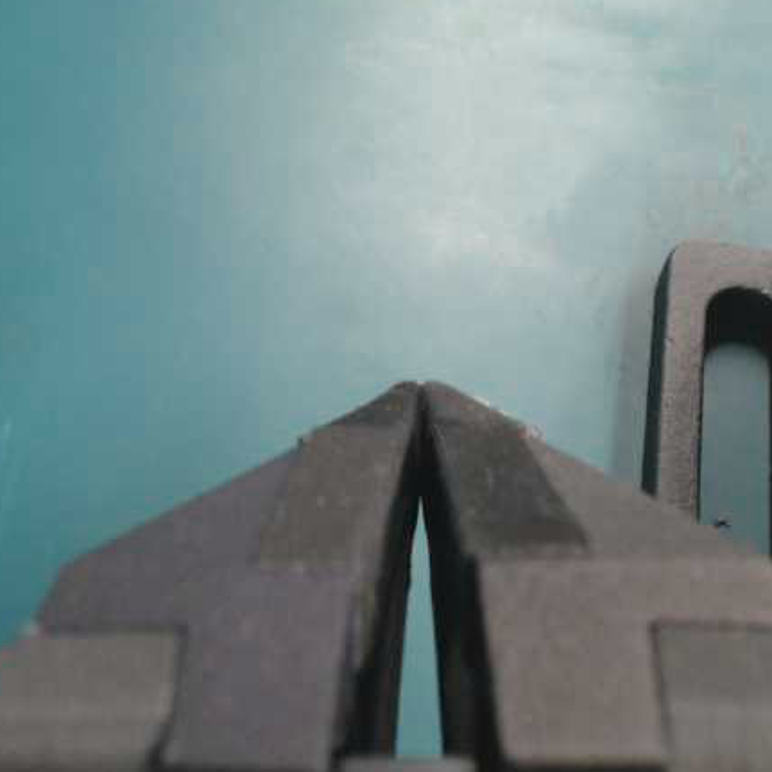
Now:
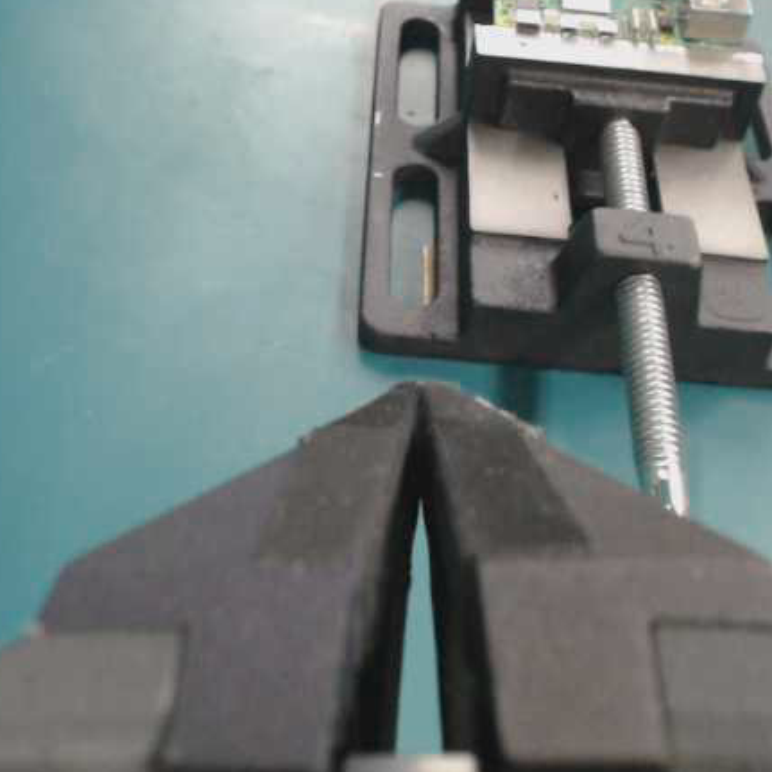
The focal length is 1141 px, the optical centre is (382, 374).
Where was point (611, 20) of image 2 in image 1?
out of view
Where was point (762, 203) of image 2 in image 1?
out of view
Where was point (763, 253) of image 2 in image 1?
out of view
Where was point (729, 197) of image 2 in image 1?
out of view
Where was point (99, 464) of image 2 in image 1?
out of view
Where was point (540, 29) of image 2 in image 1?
out of view
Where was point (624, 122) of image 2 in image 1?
out of view
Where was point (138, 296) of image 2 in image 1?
out of view
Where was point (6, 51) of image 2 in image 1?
out of view
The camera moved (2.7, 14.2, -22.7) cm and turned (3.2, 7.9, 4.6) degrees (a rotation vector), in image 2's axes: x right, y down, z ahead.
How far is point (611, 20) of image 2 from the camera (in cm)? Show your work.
Match in image 1: out of view, so can't triangulate
Estimated depth ≈ 40.5 cm
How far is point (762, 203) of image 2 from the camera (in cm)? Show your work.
Match in image 1: out of view, so can't triangulate
Estimated depth ≈ 42.9 cm
